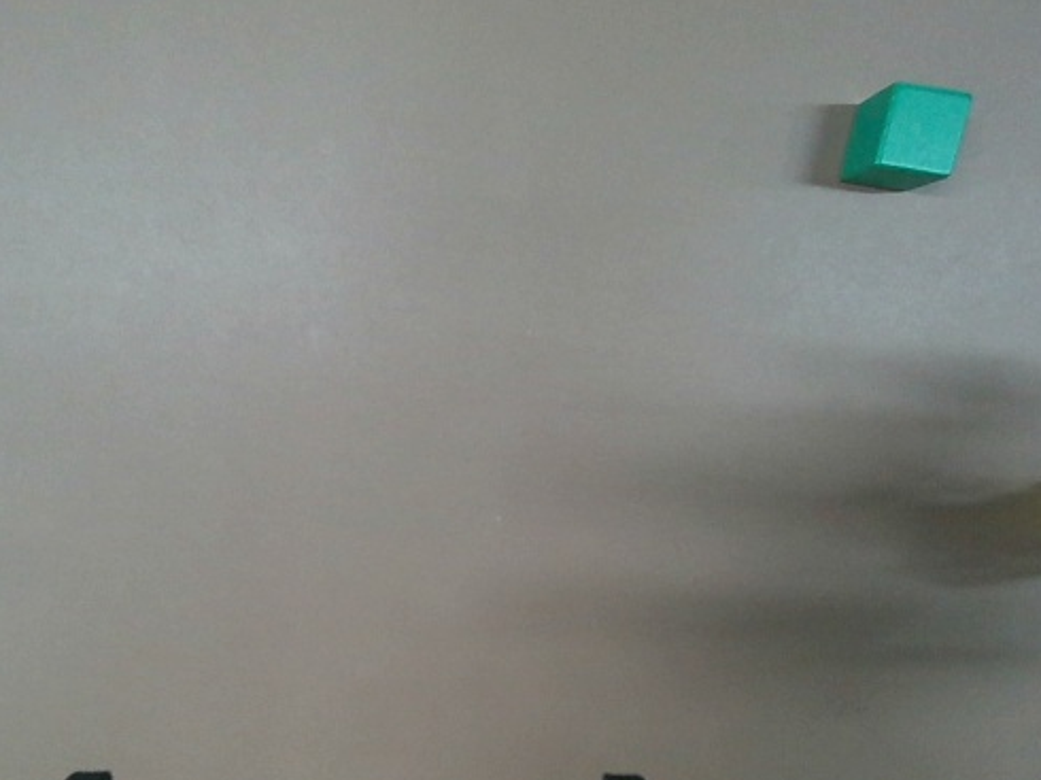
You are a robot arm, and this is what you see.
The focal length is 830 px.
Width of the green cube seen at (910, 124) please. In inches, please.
2.6
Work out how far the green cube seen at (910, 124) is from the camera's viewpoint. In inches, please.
20.1
